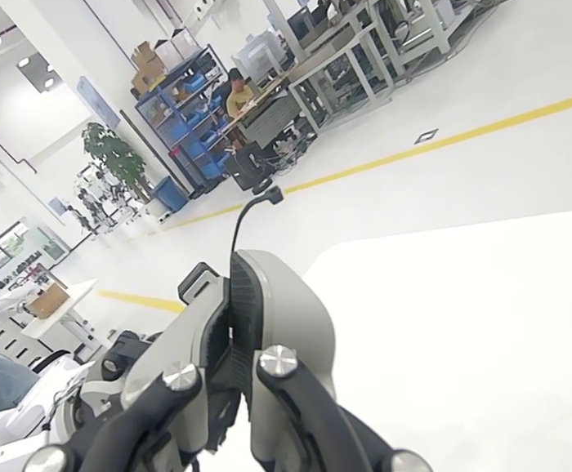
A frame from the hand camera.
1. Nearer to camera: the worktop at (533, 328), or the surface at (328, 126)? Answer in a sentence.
Looking at the worktop at (533, 328) and the surface at (328, 126), the camera sits closer to the worktop at (533, 328).
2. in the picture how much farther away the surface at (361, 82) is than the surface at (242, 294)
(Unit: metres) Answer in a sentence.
The camera's distance to the surface at (361, 82) is greater than its distance to the surface at (242, 294) by 3.68 meters.
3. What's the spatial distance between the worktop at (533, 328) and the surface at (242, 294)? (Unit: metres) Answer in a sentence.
The vector from the worktop at (533, 328) to the surface at (242, 294) has a length of 0.38 meters.
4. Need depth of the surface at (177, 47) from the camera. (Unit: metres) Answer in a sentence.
The z-distance from the camera to the surface at (177, 47) is 4.67 meters.
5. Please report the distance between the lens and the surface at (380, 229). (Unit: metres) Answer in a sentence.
The distance from the camera to the surface at (380, 229) is 2.06 meters.
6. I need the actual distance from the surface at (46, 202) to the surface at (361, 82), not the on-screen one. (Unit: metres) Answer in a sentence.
From the surface at (46, 202) to the surface at (361, 82) it is 5.21 meters.
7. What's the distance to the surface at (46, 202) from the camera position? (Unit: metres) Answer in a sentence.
Seen from the camera, the surface at (46, 202) lies at a depth of 5.69 meters.
